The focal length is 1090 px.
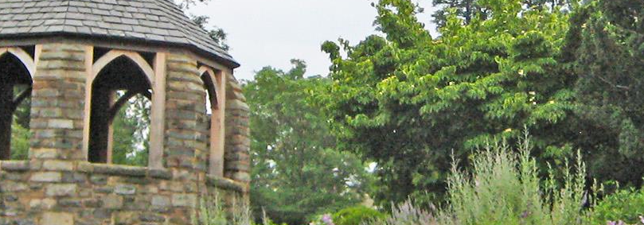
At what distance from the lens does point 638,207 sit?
802 cm

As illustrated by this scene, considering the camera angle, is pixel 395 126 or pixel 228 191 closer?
pixel 228 191

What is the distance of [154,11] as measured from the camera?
1536 centimetres

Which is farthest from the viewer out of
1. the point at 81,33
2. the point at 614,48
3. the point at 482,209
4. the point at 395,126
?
the point at 395,126

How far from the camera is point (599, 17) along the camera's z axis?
55.6 feet

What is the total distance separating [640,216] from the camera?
778 cm

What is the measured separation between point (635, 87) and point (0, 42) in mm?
9368

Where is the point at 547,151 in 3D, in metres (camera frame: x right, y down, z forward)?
(3.72, 0.64, 17.77)

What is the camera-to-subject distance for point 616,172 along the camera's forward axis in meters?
18.1

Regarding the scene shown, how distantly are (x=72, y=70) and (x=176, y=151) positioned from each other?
1.67 meters

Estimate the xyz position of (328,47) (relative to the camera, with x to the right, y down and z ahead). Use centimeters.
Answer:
(14, -133, 2241)

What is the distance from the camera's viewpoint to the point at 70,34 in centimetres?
1410

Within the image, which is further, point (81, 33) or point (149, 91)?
point (149, 91)

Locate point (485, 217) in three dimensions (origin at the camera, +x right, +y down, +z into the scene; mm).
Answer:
(1063, 680, 6975)

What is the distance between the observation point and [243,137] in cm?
1629

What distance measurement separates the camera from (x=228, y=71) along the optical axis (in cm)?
1627

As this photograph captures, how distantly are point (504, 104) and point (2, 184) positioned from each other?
8.48 metres

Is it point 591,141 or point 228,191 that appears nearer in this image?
point 228,191

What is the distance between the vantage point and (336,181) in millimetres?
35832

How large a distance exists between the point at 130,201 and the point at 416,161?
757cm

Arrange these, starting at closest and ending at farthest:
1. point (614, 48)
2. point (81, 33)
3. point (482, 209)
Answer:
point (482, 209), point (81, 33), point (614, 48)

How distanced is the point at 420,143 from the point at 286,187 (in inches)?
655

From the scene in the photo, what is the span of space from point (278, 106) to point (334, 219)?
27.1 meters
